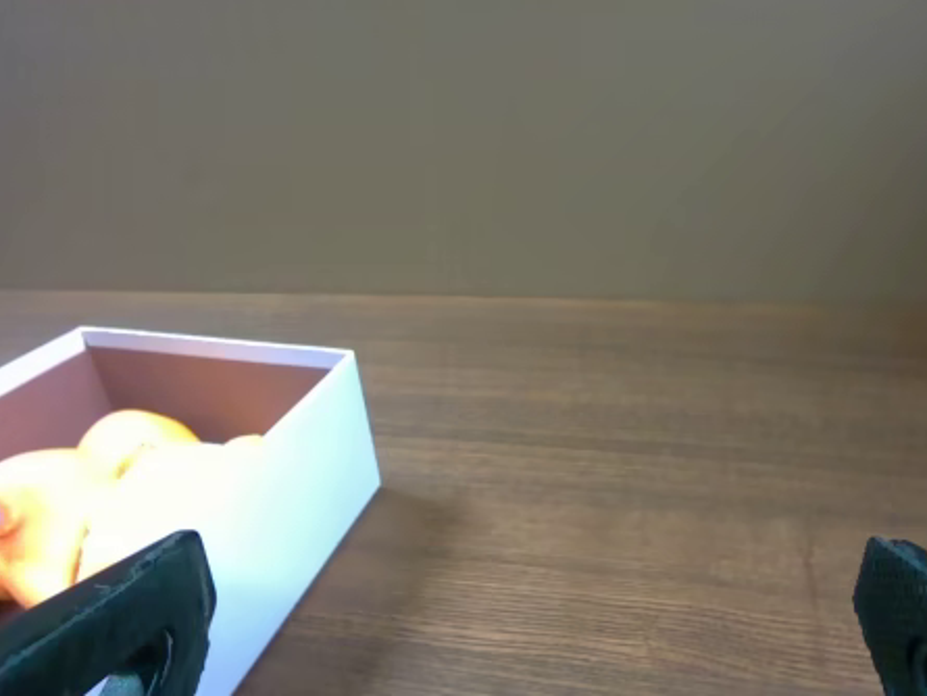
Input: Does the orange toy seen at column 19, row 507 lie left or right of the jaws?
Output: Left.
Input: How far away along the pointing direction is the orange toy seen at column 19, row 507 from the gripper fingertips?
Output: 144 millimeters.
